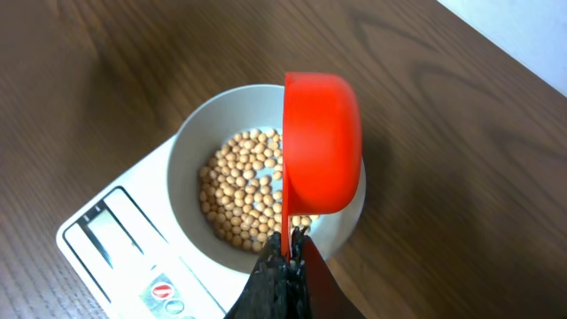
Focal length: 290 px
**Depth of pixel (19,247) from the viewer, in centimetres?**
22.1 centimetres

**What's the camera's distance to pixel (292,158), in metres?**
0.099 metres

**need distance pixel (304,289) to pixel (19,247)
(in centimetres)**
26.3 centimetres

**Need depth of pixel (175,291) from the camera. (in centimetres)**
20.4 centimetres

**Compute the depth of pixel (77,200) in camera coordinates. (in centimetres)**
23.6 centimetres

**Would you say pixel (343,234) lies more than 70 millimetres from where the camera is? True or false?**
True

